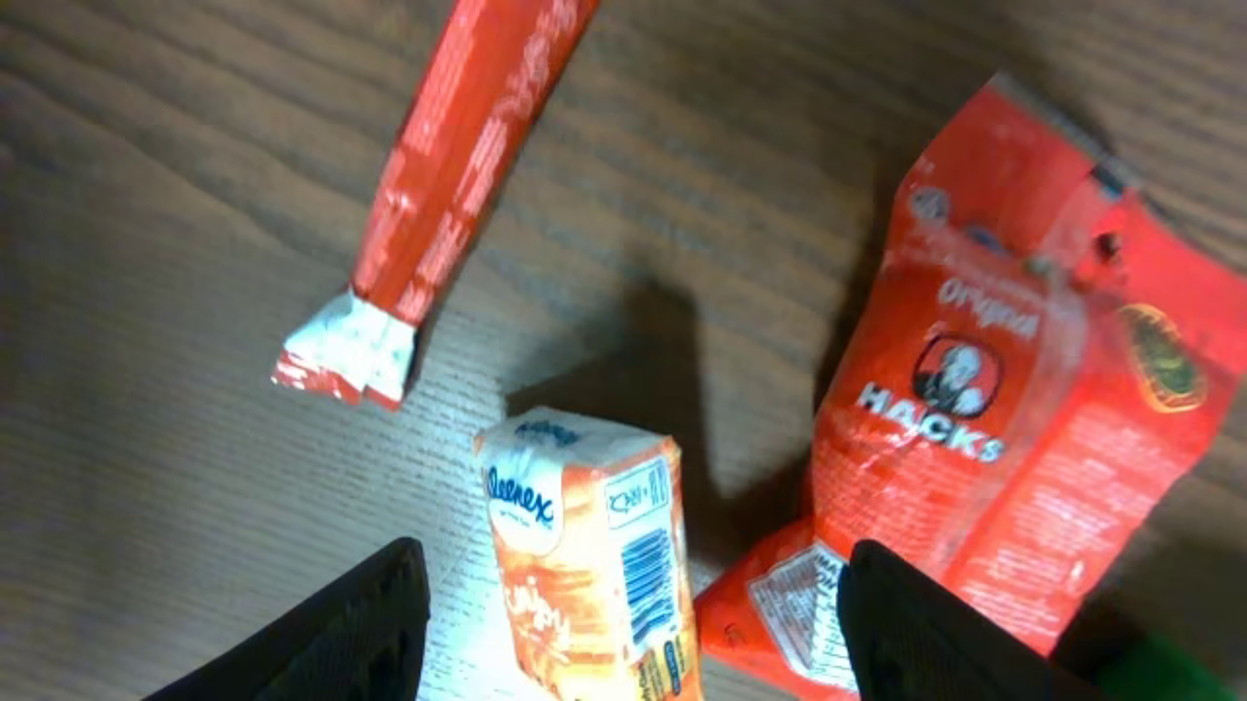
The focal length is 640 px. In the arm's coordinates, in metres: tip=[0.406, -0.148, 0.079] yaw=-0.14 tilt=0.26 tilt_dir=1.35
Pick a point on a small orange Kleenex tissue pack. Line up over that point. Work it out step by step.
Small orange Kleenex tissue pack: at (595, 567)
Going straight down, the gripper lands at: (620, 480)
Offset right in the picture ≈ -0.005 m
Offset up in the picture ≈ -0.019 m
Picture right, in the arm's axes = (cos(yaw), sin(yaw)) = (cos(-0.14), sin(-0.14)) = (0.990, -0.140)
Picture up, in the arm's axes = (-sin(yaw), cos(yaw)) = (0.140, 0.990)
Move = offset right × picture right + offset up × picture up = -0.005 × (0.990, -0.140) + (-0.019) × (0.140, 0.990) = (-0.008, -0.018) m
New position = tip + move = (0.406, -0.148) + (-0.008, -0.018) = (0.398, -0.166) m
Distance to move = √((-0.008)² + (-0.018)²) = 0.01970 m
Lined up before the move (within 0.02 m)? 0.01970 < 0.02, so yes
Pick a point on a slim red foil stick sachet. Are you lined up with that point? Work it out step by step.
Slim red foil stick sachet: at (458, 178)
Going straight down, the gripper lands at: (620, 480)
Offset right in the picture ≈ -0.039 m
Offset up in the picture ≈ 0.063 m
Picture right, in the arm's axes = (cos(yaw), sin(yaw)) = (cos(-0.14), sin(-0.14)) = (0.990, -0.140)
Picture up, in the arm's axes = (-sin(yaw), cos(yaw)) = (0.140, 0.990)
Move = offset right × picture right + offset up × picture up = -0.039 × (0.990, -0.140) + 0.063 × (0.140, 0.990) = (-0.030, 0.068) m
New position = tip + move = (0.406, -0.148) + (-0.030, 0.068) = (0.376, -0.080) m
Distance to move = √((-0.030)² + 0.068²) = 0.074 m
Lined up (within 0.02 m)? 0.074 ≥ 0.02, so no
